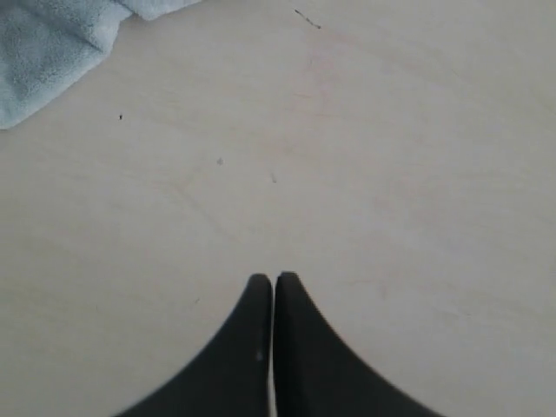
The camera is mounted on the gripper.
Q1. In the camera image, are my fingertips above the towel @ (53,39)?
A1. no

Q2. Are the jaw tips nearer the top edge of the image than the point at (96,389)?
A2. yes

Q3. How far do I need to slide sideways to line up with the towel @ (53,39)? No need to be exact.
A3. left by 152 mm

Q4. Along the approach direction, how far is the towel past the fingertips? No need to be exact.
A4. 218 mm

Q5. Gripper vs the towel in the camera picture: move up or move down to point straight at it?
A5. up

